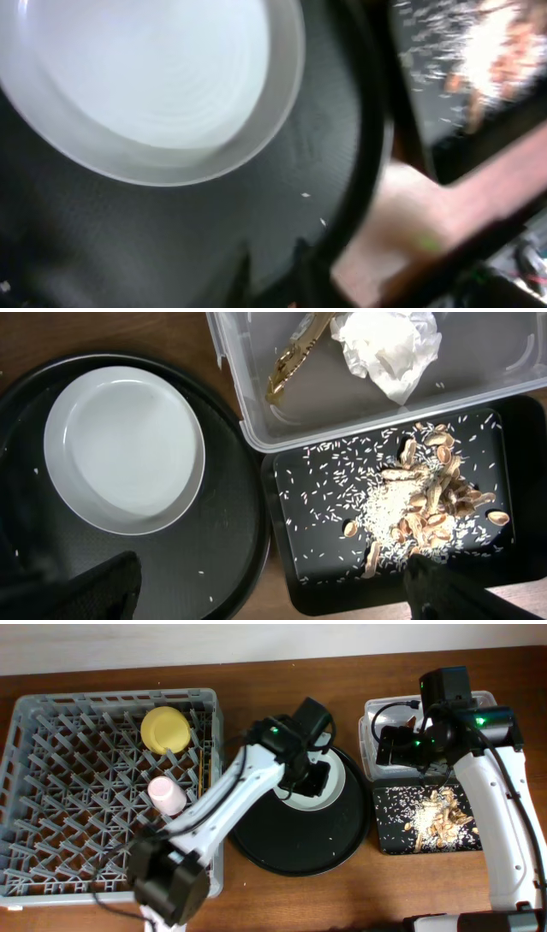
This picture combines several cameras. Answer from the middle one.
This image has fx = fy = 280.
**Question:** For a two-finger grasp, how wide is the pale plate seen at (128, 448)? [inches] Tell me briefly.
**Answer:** Best guess: 7.2 inches.

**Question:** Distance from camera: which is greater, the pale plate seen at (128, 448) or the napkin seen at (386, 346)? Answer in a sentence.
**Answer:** The farther one is the pale plate.

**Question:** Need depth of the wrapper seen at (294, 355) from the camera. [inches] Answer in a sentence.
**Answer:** That's 10.7 inches.

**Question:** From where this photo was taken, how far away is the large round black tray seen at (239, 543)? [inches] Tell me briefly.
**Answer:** Approximately 13.0 inches.

